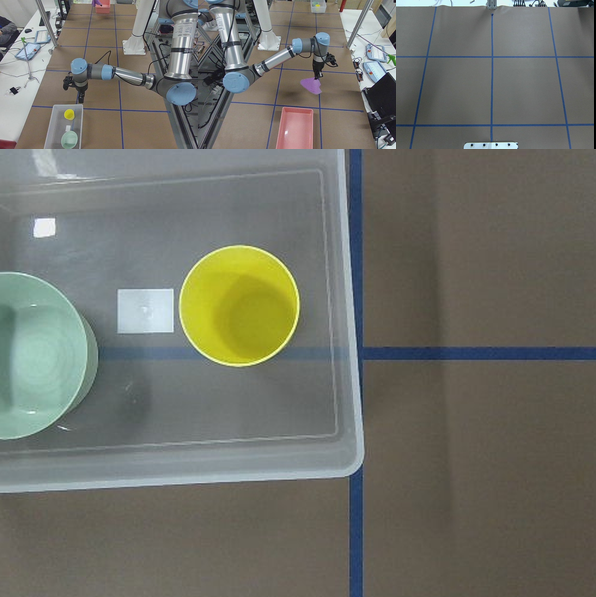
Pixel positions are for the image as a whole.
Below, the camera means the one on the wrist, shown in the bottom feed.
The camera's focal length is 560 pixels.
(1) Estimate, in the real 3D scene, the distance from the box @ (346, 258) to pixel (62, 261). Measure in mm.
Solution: About 246mm.
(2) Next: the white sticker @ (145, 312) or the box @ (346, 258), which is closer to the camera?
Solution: The box.
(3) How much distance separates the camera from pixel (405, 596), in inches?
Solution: About 16.4in.
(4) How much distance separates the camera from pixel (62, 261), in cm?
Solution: About 44.8cm.
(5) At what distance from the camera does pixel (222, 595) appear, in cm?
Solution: About 42.8cm.
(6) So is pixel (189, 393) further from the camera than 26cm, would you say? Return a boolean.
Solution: True
